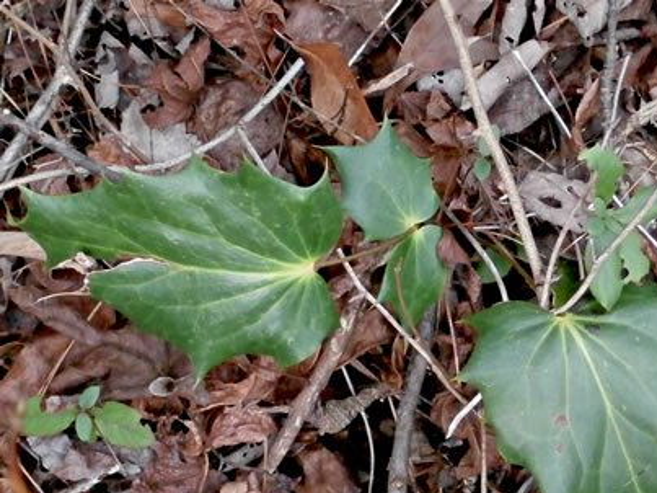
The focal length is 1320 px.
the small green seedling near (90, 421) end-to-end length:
50 mm
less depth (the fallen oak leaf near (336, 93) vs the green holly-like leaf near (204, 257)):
the green holly-like leaf
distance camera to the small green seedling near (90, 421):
522 mm
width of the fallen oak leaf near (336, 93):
19 mm
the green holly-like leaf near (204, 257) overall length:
107 mm
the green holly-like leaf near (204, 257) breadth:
70 mm
